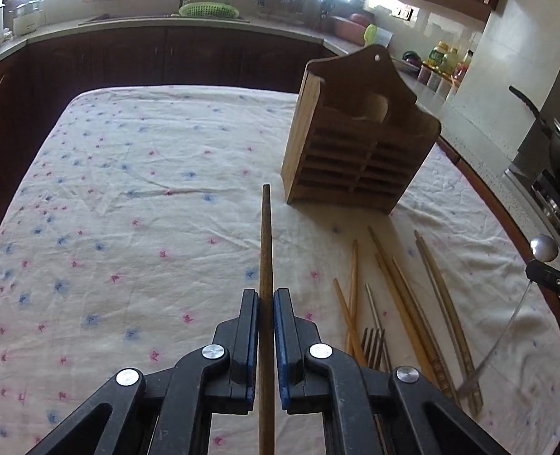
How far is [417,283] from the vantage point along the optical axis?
0.997ft

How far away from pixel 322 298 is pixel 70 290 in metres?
0.235

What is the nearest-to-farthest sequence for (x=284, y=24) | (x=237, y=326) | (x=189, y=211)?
1. (x=237, y=326)
2. (x=189, y=211)
3. (x=284, y=24)

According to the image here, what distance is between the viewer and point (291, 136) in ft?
1.090

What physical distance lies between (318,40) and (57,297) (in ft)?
4.668

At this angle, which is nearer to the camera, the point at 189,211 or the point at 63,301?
the point at 63,301

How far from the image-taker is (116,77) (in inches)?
40.13

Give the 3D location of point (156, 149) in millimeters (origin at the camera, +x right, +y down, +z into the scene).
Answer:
(-166, -106, 349)

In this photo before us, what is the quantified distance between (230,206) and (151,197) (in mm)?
91

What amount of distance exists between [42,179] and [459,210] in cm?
66.3

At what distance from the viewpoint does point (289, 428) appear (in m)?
0.174

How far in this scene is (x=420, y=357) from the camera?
0.236 meters

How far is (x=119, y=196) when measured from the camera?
0.915 feet

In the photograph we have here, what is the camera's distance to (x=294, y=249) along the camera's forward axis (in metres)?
0.292

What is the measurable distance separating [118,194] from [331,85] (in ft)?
0.887

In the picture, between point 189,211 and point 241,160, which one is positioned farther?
point 241,160

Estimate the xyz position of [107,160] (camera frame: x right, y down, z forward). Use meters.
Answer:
(-0.224, -0.089, 0.312)

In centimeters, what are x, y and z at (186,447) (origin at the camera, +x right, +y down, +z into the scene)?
(-1.9, 4.7, 4.4)

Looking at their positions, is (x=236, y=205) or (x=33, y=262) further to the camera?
(x=236, y=205)

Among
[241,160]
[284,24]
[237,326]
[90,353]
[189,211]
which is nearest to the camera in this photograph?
[237,326]

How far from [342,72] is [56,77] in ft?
4.543

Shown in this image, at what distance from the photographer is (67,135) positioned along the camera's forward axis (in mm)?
331

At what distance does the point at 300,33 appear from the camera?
3.697 ft
